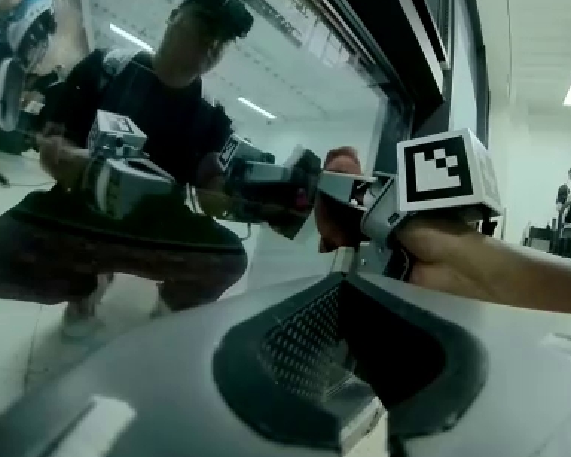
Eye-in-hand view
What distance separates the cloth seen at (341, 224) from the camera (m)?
0.249m
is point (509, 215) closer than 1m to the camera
no
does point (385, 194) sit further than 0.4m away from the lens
no
